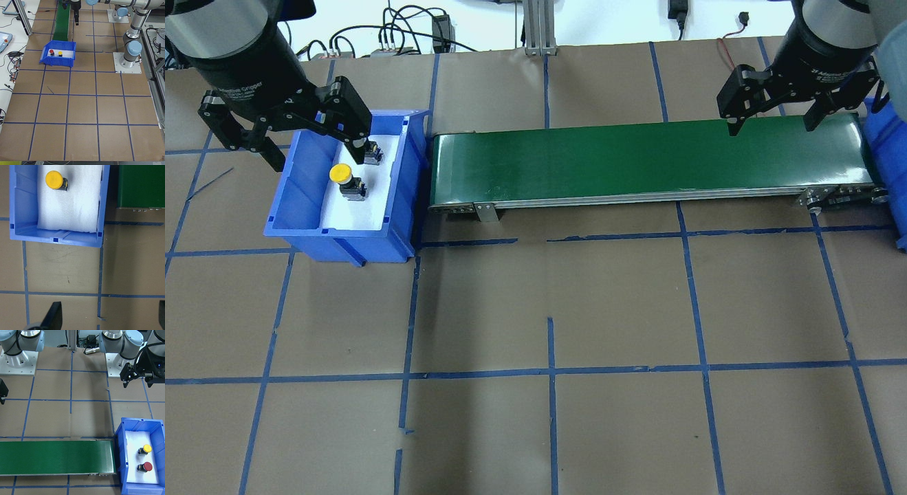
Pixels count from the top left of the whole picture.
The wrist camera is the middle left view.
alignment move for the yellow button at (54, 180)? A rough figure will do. 107 mm left; 188 mm up
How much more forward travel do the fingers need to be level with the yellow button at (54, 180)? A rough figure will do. 216 mm
